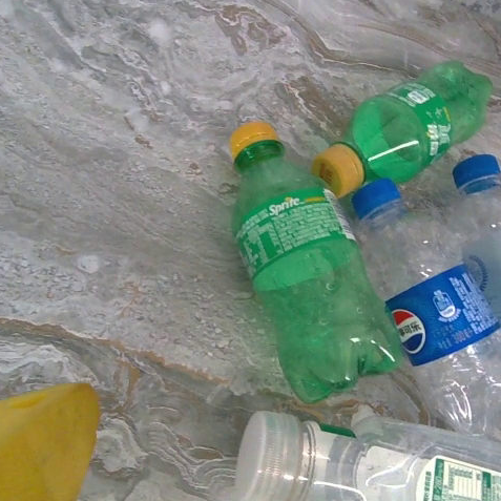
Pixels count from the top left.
If the fingertips moved straight toward the green Sprite bottle seen at (307, 286) and could travel 70mm, would they fall short of it? Return a boolean.
True

Would the Pepsi bottle seen at (437, 324) be too far for the gripper if its fingertips can move just 220mm? Return a boolean.
False

